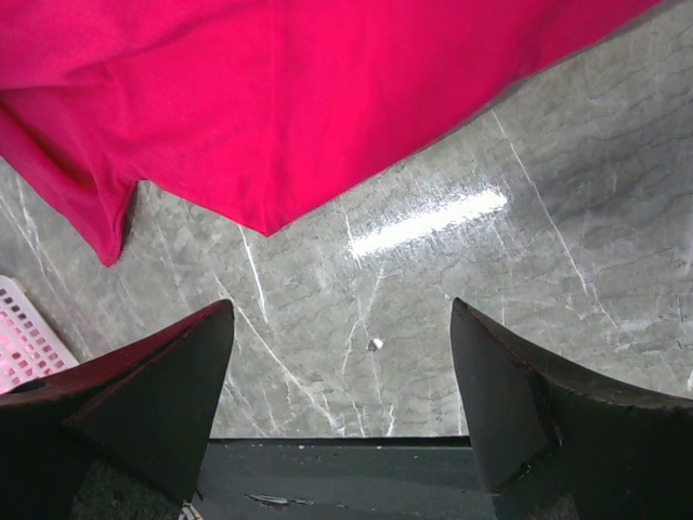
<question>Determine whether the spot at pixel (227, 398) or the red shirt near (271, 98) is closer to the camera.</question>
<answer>the red shirt near (271, 98)</answer>
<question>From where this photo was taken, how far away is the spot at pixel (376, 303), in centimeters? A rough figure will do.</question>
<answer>roughly 23 cm</answer>
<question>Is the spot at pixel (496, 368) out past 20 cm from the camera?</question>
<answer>no</answer>
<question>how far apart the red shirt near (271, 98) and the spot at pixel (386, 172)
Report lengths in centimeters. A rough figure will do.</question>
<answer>roughly 6 cm</answer>
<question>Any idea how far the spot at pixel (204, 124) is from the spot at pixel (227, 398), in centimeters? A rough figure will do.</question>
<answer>roughly 23 cm</answer>
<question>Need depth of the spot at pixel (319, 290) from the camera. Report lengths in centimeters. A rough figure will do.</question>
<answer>roughly 25 cm</answer>
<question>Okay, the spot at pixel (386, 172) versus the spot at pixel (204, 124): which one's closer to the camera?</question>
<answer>the spot at pixel (386, 172)</answer>
